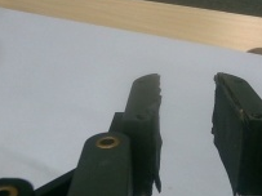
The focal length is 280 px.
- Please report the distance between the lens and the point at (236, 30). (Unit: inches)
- 14.5 in
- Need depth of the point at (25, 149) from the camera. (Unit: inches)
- 12.0 in
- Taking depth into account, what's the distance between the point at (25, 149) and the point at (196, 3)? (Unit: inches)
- 53.6 in
